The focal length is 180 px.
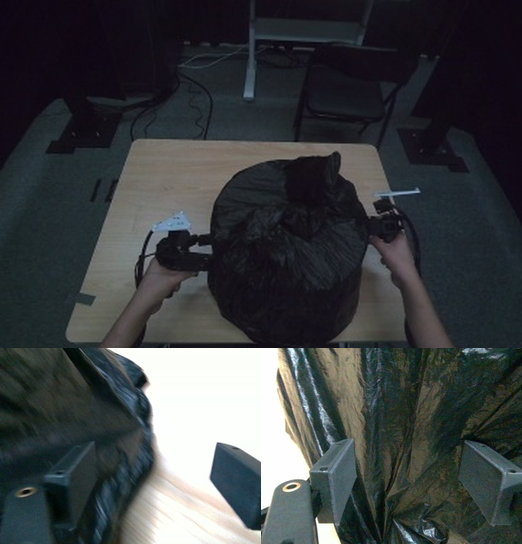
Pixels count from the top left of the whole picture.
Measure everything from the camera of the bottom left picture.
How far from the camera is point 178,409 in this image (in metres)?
0.207

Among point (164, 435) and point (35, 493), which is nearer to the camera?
point (35, 493)

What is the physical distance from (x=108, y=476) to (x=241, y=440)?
5.10 inches

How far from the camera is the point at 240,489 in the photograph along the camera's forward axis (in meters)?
0.076

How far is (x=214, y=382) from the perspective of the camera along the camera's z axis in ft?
0.653

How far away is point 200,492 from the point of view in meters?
0.164

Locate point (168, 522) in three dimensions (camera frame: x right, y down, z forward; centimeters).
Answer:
(3.6, 7.3, 16.8)

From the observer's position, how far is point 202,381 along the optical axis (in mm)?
207

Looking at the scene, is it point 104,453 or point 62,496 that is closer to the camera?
point 62,496

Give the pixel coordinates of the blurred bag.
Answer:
(37, 418)

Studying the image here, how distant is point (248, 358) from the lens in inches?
7.50

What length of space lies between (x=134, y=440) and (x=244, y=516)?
12.9 cm

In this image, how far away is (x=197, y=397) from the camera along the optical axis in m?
0.202

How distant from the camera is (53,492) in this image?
0.066m

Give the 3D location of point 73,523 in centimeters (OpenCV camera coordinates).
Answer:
(-2.2, 3.0, 6.9)

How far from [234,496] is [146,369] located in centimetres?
22.3

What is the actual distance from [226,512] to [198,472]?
42 mm
